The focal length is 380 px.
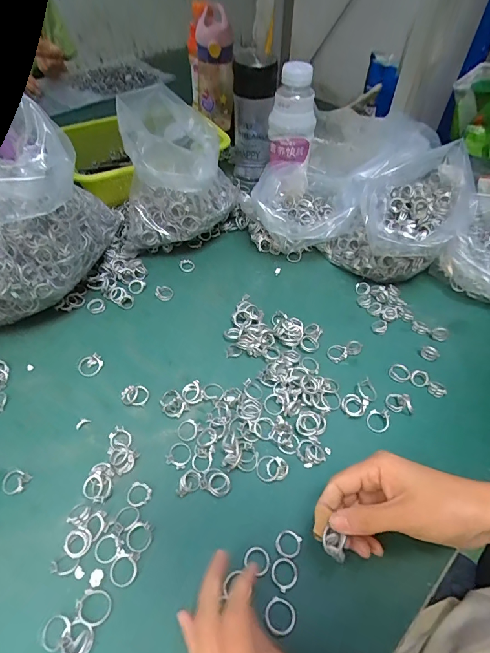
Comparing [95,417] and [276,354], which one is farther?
[276,354]

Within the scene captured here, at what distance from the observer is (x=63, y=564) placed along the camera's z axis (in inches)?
11.71

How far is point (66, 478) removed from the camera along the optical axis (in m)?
0.344

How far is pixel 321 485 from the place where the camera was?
13.39 inches

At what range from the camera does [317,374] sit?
42.1 centimetres

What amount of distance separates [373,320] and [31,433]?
39.8 centimetres

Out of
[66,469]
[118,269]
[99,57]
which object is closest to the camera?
[66,469]

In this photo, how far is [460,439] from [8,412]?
1.490 feet

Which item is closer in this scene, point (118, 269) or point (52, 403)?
point (52, 403)

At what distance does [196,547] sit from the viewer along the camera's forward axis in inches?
12.27

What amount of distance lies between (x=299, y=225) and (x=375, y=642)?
45.4cm

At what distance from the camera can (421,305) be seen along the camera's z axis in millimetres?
490

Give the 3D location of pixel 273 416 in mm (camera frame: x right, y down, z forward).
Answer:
(29, 91, 385)

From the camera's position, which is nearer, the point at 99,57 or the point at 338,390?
the point at 338,390

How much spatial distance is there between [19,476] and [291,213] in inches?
17.79

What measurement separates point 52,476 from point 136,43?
2.086 metres

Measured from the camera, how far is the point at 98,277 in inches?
19.72

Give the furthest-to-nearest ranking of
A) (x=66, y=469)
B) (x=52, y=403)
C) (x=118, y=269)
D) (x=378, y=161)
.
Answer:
1. (x=378, y=161)
2. (x=118, y=269)
3. (x=52, y=403)
4. (x=66, y=469)

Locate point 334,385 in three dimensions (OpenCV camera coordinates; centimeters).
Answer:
(9.7, 6.4, 40.9)

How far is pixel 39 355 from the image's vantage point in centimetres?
42.8

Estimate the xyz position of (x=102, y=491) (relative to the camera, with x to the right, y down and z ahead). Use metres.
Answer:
(-0.125, 0.144, 0.331)

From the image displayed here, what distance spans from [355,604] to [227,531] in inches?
4.36

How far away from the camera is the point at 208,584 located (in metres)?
0.248
